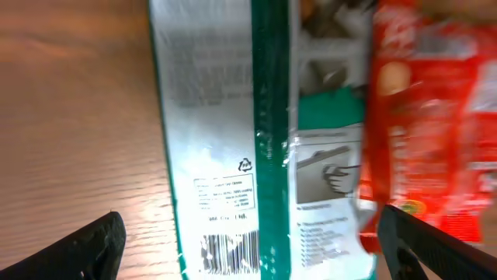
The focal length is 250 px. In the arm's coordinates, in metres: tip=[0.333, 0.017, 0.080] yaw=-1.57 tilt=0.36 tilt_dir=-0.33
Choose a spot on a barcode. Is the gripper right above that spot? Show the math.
Barcode: at (230, 250)
Going straight down, the gripper lands at: (235, 189)
Gap right in the picture ≈ -0.002 m
Gap up in the picture ≈ -0.041 m
Picture right, in the arm's axes = (cos(yaw), sin(yaw)) = (cos(-1.57), sin(-1.57)) = (0.001, -1.000)
Picture up, in the arm's axes = (-sin(yaw), cos(yaw)) = (1.000, 0.001)
Move = gap right * picture right + gap up * picture up = -0.002 * (0.001, -1.000) + (-0.041) * (1.000, 0.001) = (-0.041, 0.002) m
Target = tip + move = (0.333, 0.017) + (-0.041, 0.002) = (0.292, 0.019) m
Length of the move = sqrt((-0.041)^2 + 0.002^2) = 0.041 m
Lined up (within 0.02 m)? 0.041 >= 0.02, so no
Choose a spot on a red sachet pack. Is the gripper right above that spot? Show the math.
Red sachet pack: at (430, 156)
Going straight down, the gripper lands at: (235, 189)
Gap right in the picture ≈ 0.126 m
Gap up in the picture ≈ 0.017 m
Picture right, in the arm's axes = (cos(yaw), sin(yaw)) = (cos(-1.57), sin(-1.57)) = (0.001, -1.000)
Picture up, in the arm's axes = (-sin(yaw), cos(yaw)) = (1.000, 0.001)
Move = gap right * picture right + gap up * picture up = 0.126 * (0.001, -1.000) + 0.017 * (1.000, 0.001) = (0.017, -0.126) m
Target = tip + move = (0.333, 0.017) + (0.017, -0.126) = (0.350, -0.109) m
Length of the move = sqrt(0.017^2 + (-0.126)^2) = 0.127 m
Lined up (within 0.02 m)? 0.127 >= 0.02, so no
